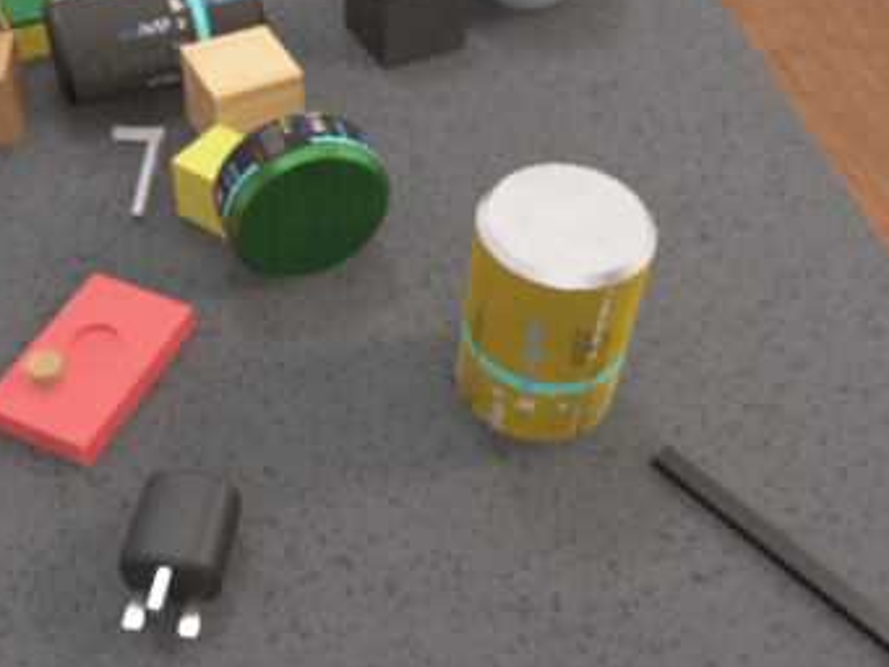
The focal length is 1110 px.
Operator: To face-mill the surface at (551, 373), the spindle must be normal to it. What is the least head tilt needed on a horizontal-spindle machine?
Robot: Approx. 0 degrees.
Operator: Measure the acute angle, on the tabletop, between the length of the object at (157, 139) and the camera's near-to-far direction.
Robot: Approx. 6 degrees.
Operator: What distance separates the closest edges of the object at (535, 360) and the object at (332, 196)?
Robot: Approx. 7.1 cm.
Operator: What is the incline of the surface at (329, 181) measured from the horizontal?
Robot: Approx. 90 degrees.
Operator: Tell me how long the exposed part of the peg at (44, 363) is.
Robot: Approx. 1.0 cm.
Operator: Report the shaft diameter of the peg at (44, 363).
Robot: Approx. 1.6 cm.
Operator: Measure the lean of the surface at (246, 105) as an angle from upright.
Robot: Approx. 1 degree.
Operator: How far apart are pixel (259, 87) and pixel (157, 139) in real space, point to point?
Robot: Approx. 7.5 cm.
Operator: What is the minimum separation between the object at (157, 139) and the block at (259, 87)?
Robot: Approx. 1.7 cm.
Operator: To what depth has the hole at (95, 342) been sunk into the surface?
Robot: Approx. 0.4 cm.
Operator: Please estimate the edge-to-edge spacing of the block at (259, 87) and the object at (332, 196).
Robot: Approx. 6.3 cm.
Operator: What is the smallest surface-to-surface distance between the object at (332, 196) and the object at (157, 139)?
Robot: Approx. 5.5 cm.
